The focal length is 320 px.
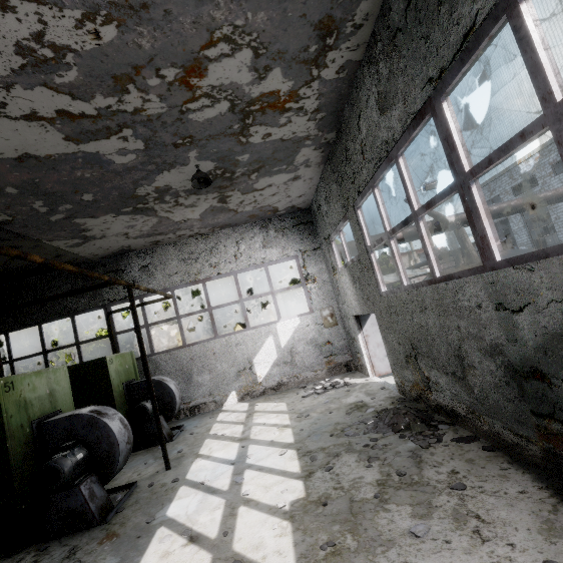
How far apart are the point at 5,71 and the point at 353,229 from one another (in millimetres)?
7431

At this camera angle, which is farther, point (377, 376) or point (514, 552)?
point (377, 376)

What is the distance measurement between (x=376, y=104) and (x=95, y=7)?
445 centimetres

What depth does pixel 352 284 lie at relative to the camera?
10.2 meters

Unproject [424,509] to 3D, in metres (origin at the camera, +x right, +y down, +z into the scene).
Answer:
(1.76, 2.81, 3.97)

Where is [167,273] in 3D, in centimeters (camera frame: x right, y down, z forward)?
(-465, -30, 1296)

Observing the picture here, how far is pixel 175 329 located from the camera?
34.8m

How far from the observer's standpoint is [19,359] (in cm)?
1233

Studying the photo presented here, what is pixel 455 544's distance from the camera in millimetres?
3341

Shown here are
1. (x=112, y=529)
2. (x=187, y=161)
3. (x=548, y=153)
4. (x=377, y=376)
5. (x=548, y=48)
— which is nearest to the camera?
(x=548, y=48)

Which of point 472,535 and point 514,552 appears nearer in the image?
point 514,552

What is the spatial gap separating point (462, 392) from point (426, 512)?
226cm

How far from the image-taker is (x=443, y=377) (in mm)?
6008

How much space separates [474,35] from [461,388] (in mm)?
4968

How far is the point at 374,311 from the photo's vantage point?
884 centimetres

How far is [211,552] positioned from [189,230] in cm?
1027

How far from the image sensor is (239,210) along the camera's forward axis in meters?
11.8

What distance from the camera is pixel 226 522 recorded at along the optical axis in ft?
15.5

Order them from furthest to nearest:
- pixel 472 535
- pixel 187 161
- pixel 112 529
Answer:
pixel 187 161 > pixel 112 529 > pixel 472 535

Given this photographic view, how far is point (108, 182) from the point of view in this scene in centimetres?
762

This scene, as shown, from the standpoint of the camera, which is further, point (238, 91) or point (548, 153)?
point (548, 153)

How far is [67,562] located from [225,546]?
2657mm

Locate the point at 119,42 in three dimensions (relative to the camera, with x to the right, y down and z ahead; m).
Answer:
(-2.22, -3.27, 4.37)
